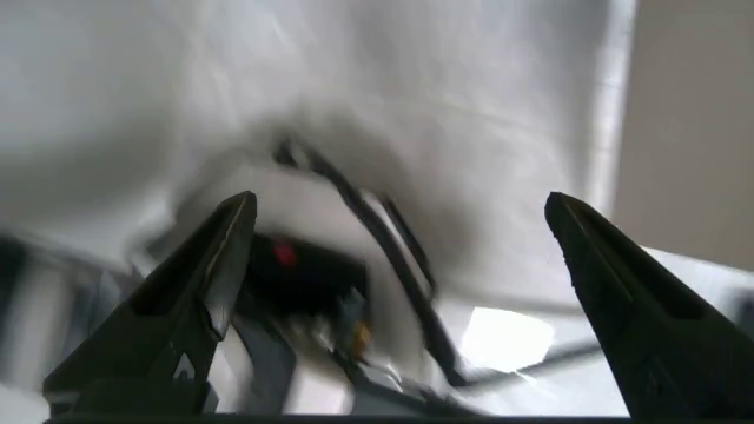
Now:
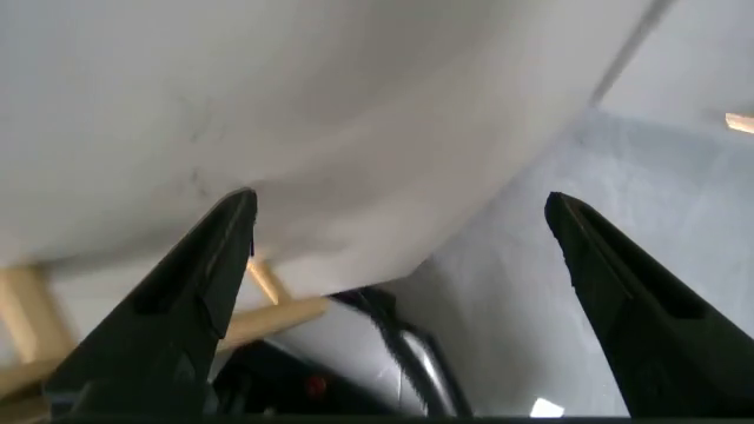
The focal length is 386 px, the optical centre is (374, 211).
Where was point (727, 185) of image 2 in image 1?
[750, 60]
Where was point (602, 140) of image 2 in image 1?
[631, 30]
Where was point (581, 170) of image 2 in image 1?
[612, 62]
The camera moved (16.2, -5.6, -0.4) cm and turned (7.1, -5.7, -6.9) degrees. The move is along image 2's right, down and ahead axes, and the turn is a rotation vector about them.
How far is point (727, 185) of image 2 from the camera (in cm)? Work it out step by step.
Same point in image 1: (750, 60)
Lens distortion: small
Corrected for the turn = (750, 60) rotated by (-7.1, 5.7, 6.9) degrees = (832, 150)
Shift in x = 832 − 727 = 105 px
Pixels from centre = 832 − 374 = 458 px
Depth = (focal length × move right − pixels from centre × move ahead) / shift = (386 × 16.2 − 458 × (-0.4)) / 105 = (6253.2 − (-183.2)) / 105 = 6436.4 / 105 = 61.3 cm
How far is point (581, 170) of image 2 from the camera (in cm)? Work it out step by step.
Same point in image 1: (612, 62)
Lens distortion: small
Corrected for the turn = (612, 62) rotated by (-7.1, 5.7, 6.9) degrees = (673, 139)
Shift in x = 673 − 581 = 92 px
Pixels from centre = 673 − 374 = 299 px
Depth = (focal length × move right − pixels from centre × move ahead) / shift = (386 × 16.2 − 299 × (-0.4)) / 92 = (6253.2 − (-119.6)) / 92 = 6372.8 / 92 = 69.3 cm
